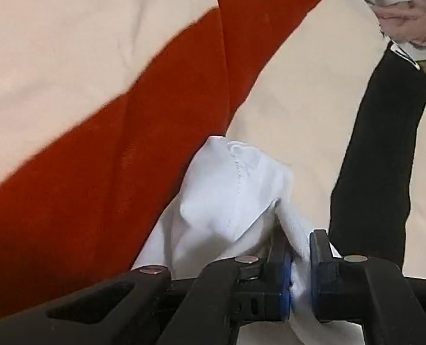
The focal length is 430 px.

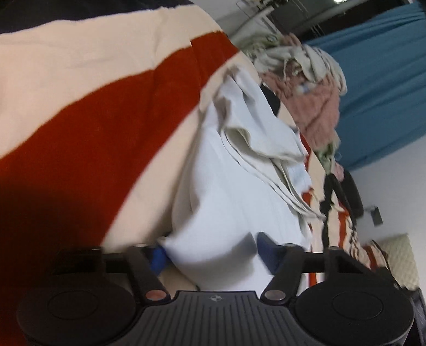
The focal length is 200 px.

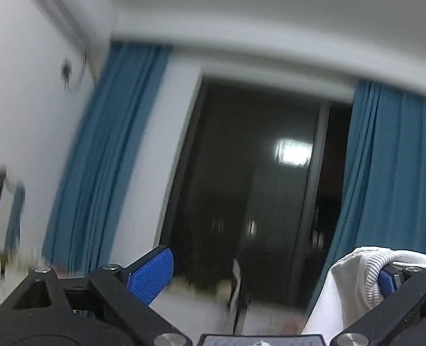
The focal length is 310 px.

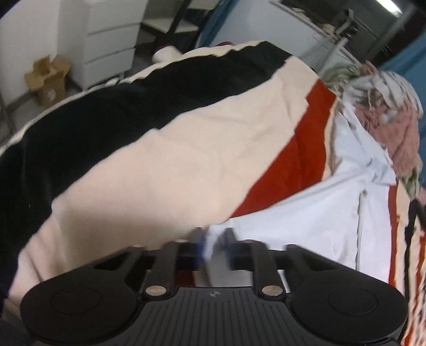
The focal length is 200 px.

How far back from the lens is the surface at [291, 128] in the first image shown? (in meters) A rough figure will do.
About 0.36 m.
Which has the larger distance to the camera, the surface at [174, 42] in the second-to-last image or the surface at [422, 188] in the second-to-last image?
The surface at [174, 42] in the second-to-last image.
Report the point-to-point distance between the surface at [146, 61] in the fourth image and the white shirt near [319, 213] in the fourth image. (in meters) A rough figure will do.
About 1.60 m.
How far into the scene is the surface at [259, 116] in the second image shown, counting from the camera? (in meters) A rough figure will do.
About 0.33 m.
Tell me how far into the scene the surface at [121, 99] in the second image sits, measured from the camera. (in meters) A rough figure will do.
About 0.16 m.
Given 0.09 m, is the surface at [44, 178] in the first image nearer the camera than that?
Nope.
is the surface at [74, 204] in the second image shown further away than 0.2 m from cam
Nope.
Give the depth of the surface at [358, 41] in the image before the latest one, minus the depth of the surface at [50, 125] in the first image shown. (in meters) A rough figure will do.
1.53 m.
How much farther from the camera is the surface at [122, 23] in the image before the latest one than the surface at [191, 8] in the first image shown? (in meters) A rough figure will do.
1.73 m.
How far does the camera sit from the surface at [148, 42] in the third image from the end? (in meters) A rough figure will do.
About 0.22 m.
